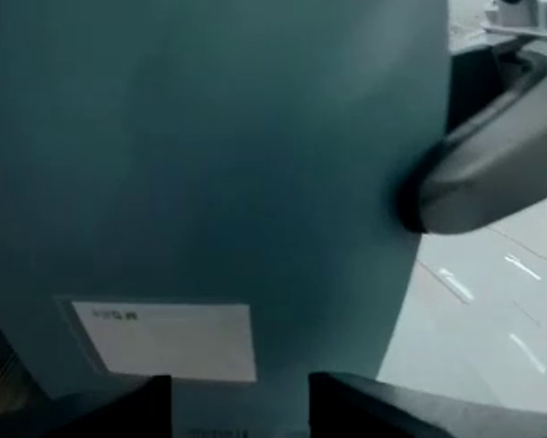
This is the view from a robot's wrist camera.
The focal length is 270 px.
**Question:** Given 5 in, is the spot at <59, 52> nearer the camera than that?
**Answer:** yes

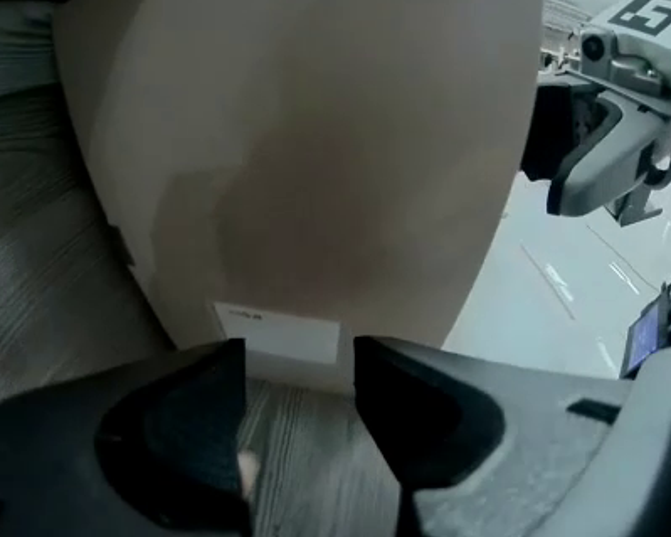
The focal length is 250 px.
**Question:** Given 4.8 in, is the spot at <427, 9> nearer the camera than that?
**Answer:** yes

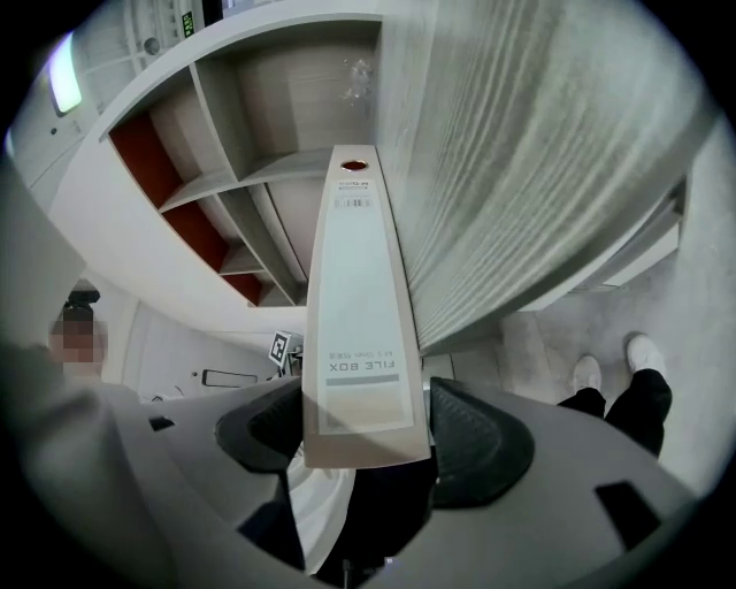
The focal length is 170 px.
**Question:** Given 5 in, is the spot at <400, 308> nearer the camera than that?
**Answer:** yes

